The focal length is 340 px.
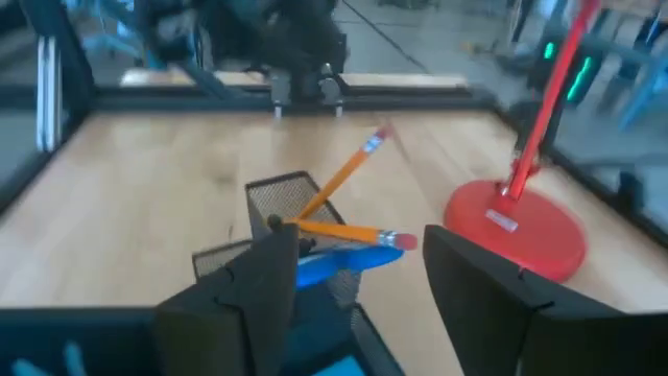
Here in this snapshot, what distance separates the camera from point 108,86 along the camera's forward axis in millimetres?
573

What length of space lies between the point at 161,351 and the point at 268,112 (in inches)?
23.65

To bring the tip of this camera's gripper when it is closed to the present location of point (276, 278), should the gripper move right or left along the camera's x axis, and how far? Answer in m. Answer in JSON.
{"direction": "left", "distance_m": 0.023}

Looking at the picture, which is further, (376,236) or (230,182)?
(230,182)

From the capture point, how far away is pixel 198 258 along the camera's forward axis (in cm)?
29.0

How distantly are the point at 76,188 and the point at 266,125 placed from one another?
27.7cm

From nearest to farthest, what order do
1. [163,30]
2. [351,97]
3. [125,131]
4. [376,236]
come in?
[376,236]
[163,30]
[125,131]
[351,97]

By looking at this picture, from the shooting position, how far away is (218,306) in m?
0.058

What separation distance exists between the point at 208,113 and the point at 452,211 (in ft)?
1.417

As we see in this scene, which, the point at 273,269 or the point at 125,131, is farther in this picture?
the point at 125,131

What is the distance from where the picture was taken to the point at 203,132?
1.754ft

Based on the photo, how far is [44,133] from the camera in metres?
0.467

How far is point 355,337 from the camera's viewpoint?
272 mm

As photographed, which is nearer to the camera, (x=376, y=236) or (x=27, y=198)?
(x=376, y=236)

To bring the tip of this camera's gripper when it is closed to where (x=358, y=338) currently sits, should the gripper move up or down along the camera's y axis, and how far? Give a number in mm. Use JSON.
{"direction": "down", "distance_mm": 98}

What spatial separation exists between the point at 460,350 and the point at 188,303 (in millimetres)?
66

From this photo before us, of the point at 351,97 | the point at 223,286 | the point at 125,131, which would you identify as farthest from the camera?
the point at 351,97

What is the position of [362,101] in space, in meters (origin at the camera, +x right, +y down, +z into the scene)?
(0.056, -0.164, 0.638)

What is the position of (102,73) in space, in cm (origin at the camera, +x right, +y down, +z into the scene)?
(-38.5, -19.3, 56.3)

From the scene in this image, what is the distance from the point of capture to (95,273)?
0.312 meters

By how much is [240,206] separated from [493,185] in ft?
1.025

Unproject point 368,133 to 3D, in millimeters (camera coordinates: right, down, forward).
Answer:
(61, -95, 577)

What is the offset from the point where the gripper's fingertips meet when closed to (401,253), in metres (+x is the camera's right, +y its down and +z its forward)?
(0.022, 0.012, 0.051)

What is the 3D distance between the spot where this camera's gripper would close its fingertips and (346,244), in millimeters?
68

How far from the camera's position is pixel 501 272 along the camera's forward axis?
0.242 ft

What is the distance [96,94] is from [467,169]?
606mm

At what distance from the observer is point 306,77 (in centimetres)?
59.1
